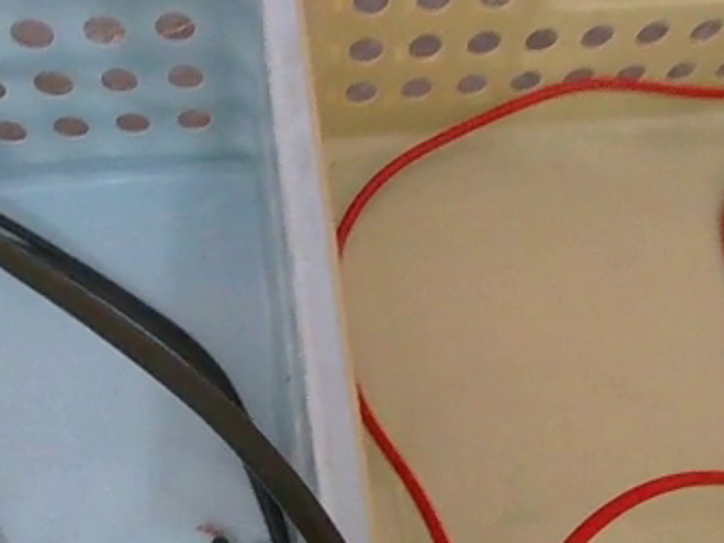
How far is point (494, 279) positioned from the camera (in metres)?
0.22

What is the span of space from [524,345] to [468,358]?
1.5 cm

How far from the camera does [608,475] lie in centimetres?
20.3

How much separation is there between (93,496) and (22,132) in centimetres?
9.1

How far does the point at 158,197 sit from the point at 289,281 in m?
0.10

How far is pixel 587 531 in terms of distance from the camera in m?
0.20

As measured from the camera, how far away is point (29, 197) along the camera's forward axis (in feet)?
0.72

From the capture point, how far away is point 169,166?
223mm

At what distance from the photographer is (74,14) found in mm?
178

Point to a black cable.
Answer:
(106, 307)

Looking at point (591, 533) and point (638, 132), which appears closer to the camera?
point (591, 533)

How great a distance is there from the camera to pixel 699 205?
0.773 feet

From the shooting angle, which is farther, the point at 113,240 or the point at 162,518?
the point at 113,240

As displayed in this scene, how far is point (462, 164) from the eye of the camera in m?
0.23

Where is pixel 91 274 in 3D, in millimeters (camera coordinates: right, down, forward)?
(-67, 1, 210)

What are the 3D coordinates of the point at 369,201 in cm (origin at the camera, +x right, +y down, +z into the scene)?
(0.2, -1.9, 22.8)

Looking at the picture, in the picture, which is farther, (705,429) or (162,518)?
(705,429)
